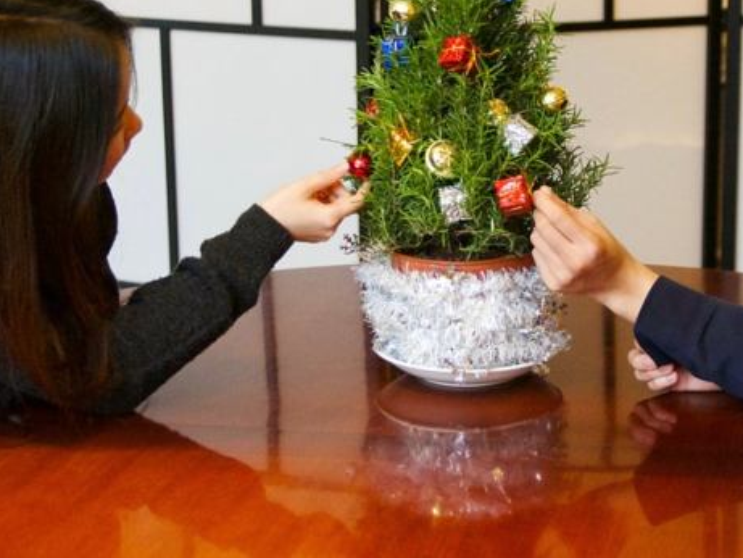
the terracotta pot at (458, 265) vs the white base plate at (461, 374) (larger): The white base plate.
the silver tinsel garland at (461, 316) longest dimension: 0.22 metres.
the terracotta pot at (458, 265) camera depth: 2.25 metres.
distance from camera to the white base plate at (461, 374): 2.32 metres.
